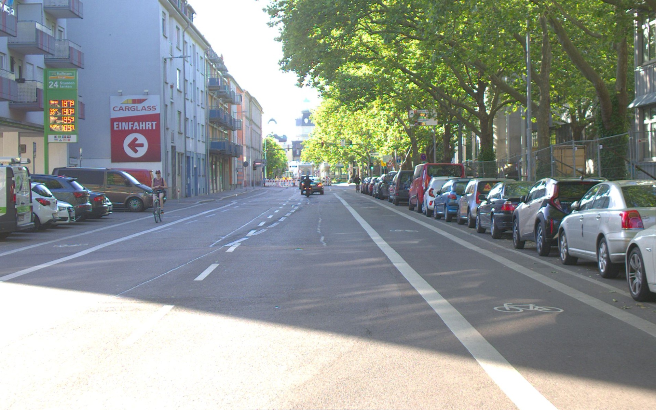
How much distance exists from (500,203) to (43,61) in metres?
36.9

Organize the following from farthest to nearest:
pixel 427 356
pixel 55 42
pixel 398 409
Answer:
pixel 55 42 → pixel 427 356 → pixel 398 409

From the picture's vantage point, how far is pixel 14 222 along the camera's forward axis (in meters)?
29.5

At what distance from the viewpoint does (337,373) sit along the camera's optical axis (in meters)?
9.20

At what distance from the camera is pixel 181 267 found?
19079 millimetres

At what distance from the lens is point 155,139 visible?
2797 inches

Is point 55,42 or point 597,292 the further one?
point 55,42

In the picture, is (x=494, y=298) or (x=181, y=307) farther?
(x=494, y=298)

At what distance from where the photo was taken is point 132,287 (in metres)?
15.9

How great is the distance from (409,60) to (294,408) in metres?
47.1

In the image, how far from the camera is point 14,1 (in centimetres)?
4848

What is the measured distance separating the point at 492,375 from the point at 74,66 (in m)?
59.2

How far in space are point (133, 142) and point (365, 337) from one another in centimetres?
6128

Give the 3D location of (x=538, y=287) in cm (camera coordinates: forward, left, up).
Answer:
(1626, -296, -119)

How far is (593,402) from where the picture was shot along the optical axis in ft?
26.7

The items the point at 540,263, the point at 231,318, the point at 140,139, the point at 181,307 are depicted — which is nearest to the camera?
the point at 231,318

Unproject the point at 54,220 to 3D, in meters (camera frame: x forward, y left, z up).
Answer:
(34.17, 7.91, -0.56)

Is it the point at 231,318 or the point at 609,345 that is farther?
the point at 231,318

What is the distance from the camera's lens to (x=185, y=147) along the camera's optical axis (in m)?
78.0

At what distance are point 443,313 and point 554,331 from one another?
67.5 inches

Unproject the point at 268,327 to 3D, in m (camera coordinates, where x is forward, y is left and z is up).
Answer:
(11.89, 0.59, -1.28)

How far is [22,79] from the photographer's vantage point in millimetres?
50869

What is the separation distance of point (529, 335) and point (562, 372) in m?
2.09
